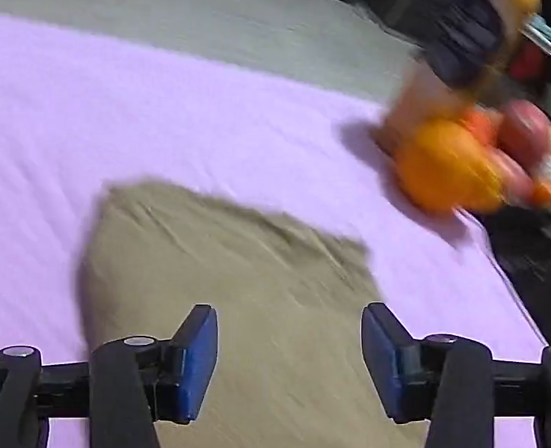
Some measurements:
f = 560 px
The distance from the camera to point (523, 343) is forty-nine centimetres.
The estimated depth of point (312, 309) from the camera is thirty-seven centimetres.
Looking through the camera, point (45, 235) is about thirty-five centimetres away.
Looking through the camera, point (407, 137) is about sixty-two centimetres away.
